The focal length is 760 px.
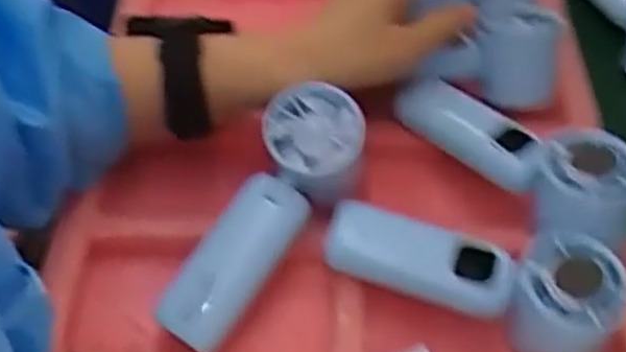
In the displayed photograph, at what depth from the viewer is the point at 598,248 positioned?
38.5cm

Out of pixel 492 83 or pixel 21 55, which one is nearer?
pixel 21 55

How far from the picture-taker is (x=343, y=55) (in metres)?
0.424

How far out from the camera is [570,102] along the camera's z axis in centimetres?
49.2

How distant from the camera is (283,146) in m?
0.407

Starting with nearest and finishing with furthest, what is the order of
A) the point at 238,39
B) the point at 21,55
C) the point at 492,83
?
the point at 21,55 → the point at 238,39 → the point at 492,83

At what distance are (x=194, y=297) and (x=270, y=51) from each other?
0.143 meters

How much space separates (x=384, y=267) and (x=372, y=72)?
0.115m

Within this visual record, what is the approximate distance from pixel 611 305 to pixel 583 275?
0.020 metres

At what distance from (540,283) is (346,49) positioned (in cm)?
16.2

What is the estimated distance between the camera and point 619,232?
39.0cm

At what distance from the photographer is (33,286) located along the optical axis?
32.7cm

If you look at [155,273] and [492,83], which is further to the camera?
[492,83]

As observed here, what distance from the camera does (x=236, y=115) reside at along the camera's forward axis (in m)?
0.457

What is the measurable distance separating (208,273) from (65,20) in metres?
0.160

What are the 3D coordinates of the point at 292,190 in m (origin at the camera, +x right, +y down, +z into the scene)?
(-0.011, 0.008, 0.417)

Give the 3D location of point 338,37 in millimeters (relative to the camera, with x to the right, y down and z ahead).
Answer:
(14, -78, 419)

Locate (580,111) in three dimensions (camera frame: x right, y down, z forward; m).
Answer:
(0.179, -0.043, 0.497)

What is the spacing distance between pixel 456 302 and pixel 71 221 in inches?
8.58

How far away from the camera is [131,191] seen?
0.472 metres

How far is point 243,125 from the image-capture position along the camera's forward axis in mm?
462

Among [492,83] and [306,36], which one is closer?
[306,36]

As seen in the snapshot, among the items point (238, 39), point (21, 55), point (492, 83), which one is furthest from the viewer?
point (492, 83)
